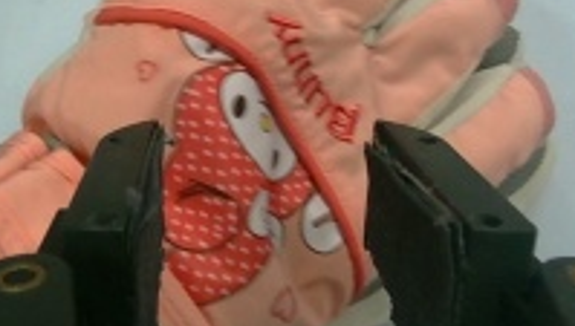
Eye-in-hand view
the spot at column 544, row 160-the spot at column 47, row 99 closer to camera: the spot at column 47, row 99
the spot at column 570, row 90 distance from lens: 238 mm
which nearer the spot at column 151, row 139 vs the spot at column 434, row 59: the spot at column 151, row 139
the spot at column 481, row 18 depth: 183 mm
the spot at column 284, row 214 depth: 155 mm
